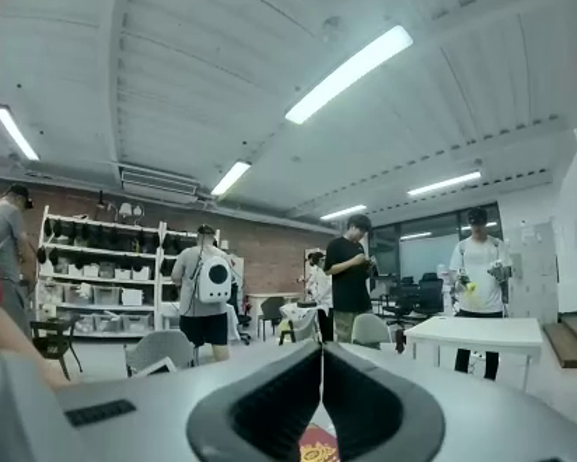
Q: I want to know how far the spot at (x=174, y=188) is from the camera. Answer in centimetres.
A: approximately 359.2 cm
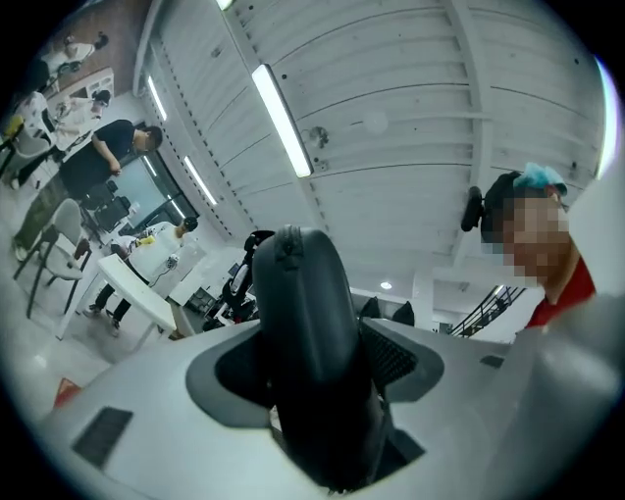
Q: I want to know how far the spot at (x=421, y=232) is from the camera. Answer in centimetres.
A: approximately 163.8 cm
